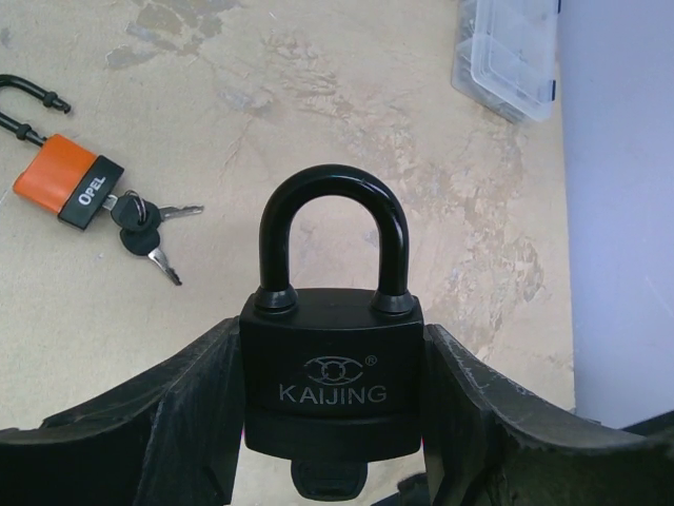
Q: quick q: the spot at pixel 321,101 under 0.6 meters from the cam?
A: yep
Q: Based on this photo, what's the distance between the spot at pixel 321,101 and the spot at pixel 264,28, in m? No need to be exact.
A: 0.07 meters
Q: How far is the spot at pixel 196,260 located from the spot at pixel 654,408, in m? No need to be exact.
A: 0.61 meters
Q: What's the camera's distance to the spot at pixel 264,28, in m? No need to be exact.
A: 0.37 meters
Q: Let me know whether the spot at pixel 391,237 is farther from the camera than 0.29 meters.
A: nope
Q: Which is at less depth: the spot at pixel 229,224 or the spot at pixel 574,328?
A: the spot at pixel 229,224
